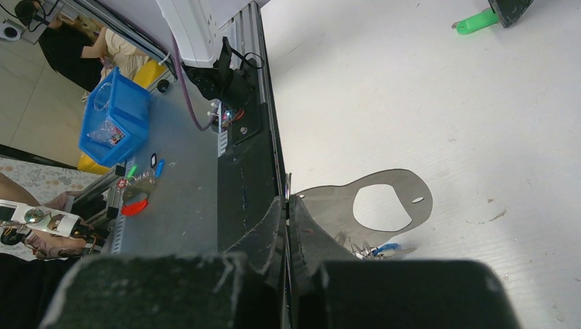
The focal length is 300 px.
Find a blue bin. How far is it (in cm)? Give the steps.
Position in the image: (118, 102)
Endpoints: (87, 154), (142, 88)
Apparent span = sqrt((142 - 87)**2 + (154 - 88)**2) = 86 px
Physical span ~ 23.9 cm
Distance from the camera = focal length * physical span / apparent span = 300 * 23.9 / 86 = 83.4 cm
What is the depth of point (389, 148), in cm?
37.5
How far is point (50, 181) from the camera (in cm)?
201.4
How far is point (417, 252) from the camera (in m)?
0.312
